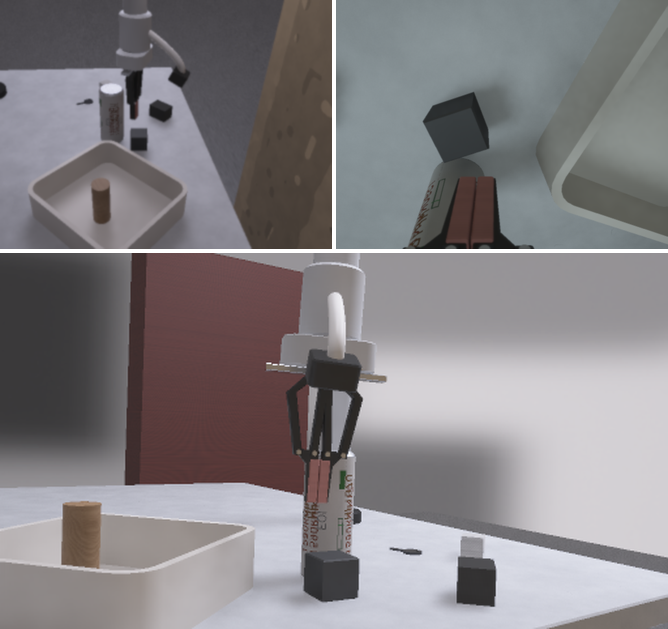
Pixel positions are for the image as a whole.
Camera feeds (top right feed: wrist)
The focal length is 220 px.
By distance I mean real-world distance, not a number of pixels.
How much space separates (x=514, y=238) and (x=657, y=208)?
0.555 feet

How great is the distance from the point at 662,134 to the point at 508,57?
0.173 m

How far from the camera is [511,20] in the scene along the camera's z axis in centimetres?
17.4

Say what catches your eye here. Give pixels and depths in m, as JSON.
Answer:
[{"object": "cube", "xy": [457, 128], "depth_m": 0.166}, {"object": "can", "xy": [440, 198], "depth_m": 0.165}]

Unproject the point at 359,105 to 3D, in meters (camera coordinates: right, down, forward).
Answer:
(-0.122, -0.016, 0.192)

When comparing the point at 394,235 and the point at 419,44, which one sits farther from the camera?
the point at 394,235

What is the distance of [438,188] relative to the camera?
17.7 centimetres

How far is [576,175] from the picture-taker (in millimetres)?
237

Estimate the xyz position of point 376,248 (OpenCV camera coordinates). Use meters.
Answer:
(-0.147, 0.144, 0.261)

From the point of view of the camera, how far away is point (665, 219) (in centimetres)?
23.8

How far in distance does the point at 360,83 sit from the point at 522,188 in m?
0.182

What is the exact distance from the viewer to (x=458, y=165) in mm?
204

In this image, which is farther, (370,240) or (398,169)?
(370,240)

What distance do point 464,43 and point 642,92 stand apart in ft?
0.541

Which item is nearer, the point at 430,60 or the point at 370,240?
the point at 430,60

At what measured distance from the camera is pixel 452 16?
6.69 inches

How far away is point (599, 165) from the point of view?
0.233 m

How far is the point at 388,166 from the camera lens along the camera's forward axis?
0.218 metres
